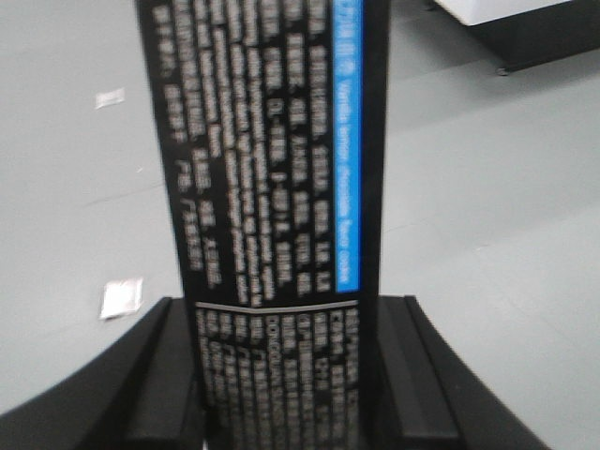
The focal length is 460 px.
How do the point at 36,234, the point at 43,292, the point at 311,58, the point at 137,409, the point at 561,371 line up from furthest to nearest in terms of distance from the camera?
the point at 36,234, the point at 43,292, the point at 561,371, the point at 137,409, the point at 311,58

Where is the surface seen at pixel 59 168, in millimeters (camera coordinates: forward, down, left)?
(1738, -137, 858)

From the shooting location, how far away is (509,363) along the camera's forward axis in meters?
1.134

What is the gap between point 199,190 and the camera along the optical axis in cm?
7.3

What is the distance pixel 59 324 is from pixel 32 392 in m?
0.185

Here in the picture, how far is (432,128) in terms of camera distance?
1718 millimetres

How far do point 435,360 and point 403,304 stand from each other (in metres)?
0.020

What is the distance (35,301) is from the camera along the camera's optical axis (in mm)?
1362

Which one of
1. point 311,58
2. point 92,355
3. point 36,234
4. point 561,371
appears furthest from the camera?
point 36,234

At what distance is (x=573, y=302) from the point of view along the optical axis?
1.213 meters

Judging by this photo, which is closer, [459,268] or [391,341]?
[391,341]

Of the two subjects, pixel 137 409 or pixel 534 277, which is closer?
pixel 137 409

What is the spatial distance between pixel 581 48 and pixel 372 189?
220.6 centimetres

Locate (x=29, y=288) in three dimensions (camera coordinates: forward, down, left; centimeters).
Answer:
(139.2, 24.9, 77.6)

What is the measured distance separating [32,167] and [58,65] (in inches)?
28.50

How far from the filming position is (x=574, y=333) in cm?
116.6

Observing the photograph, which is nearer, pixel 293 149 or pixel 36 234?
pixel 293 149

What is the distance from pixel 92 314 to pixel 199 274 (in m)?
1.384

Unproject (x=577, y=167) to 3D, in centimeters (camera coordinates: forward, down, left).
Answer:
(151.9, -12.2, -93.1)

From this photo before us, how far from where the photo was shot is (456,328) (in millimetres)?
1204

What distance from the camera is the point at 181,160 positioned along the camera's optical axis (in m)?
0.072

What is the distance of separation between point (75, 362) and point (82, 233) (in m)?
0.440

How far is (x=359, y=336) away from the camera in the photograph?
85mm
